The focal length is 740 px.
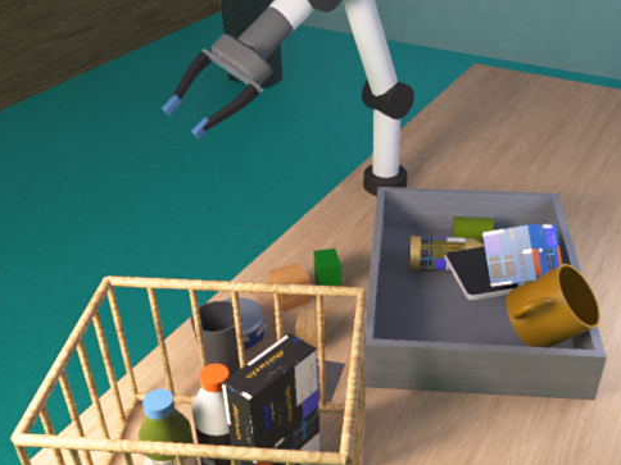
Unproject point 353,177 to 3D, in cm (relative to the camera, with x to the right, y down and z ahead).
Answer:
(8.4, -10.7, 144.1)

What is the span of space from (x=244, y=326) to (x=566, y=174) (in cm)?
75.1

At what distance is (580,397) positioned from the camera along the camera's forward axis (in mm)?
931

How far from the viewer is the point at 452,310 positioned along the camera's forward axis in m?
1.09

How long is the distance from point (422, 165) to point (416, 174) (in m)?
0.04

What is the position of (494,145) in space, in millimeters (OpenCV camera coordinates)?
(384, -182, 1538)

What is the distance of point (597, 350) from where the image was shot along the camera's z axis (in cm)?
90.0

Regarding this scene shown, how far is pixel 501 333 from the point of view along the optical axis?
40.93 inches

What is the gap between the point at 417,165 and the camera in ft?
4.83

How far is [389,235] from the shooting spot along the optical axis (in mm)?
1262

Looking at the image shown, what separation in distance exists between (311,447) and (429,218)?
0.54 metres

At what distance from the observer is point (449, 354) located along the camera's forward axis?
917 mm

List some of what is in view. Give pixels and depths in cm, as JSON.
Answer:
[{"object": "box", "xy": [521, 252], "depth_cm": 94.5}, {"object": "mug", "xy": [549, 309], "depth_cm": 90.0}, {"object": "block", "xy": [327, 268], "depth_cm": 110.6}, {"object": "phone", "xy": [475, 274], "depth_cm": 104.2}]

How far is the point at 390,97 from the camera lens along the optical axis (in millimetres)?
1261

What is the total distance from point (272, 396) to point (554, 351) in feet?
1.23
